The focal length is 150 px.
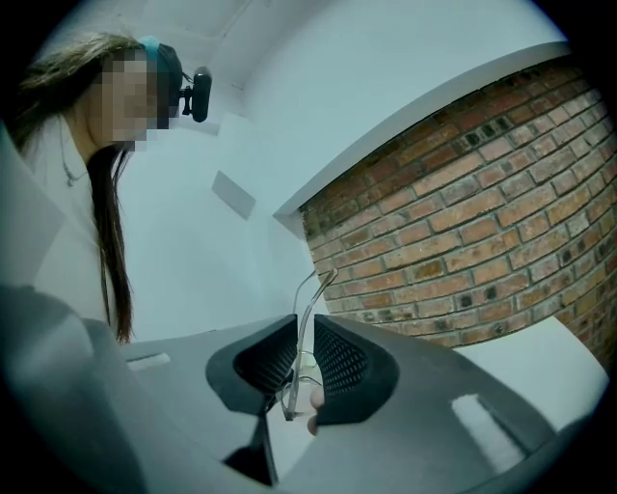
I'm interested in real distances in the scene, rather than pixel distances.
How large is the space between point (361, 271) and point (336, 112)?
0.548 m

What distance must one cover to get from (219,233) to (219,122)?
839 millimetres

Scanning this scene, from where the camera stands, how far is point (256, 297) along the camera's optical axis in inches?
21.11

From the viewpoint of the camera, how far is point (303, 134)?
0.463 metres

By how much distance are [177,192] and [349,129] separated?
0.728 m

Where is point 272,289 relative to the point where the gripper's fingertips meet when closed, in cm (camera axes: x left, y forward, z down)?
(13.5, 43.7, 12.2)

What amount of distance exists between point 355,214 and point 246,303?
52.9 centimetres

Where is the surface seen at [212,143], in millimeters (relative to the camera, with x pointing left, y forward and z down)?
(583, 679, -615)

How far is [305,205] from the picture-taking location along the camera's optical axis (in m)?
0.701

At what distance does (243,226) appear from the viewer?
615mm

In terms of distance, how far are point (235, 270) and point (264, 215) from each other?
26.3cm

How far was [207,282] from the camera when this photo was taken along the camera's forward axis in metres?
0.463

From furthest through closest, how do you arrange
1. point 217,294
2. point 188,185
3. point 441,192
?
point 188,185 → point 217,294 → point 441,192

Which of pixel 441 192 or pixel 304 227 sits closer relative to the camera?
pixel 441 192

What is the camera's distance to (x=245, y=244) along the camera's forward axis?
1.947 ft

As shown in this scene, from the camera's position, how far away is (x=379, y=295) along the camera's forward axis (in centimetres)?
45.9

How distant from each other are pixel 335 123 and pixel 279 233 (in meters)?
0.470

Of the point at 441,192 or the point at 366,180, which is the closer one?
the point at 441,192

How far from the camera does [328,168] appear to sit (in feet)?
1.419

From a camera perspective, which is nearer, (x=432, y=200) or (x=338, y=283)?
(x=432, y=200)

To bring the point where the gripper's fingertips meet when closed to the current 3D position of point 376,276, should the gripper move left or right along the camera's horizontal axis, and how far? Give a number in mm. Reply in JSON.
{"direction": "right", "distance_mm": 239}

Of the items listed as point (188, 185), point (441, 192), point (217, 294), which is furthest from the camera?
point (188, 185)

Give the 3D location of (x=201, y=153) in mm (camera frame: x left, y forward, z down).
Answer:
(596, 625, -508)

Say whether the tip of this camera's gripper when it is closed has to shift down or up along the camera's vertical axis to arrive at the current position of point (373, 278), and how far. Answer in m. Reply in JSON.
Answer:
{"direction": "down", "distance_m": 0.063}

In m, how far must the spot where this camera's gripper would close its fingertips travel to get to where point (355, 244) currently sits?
0.458

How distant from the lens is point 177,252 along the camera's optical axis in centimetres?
43.6

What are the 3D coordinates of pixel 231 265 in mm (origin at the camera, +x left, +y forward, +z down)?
(304, 533, 83)
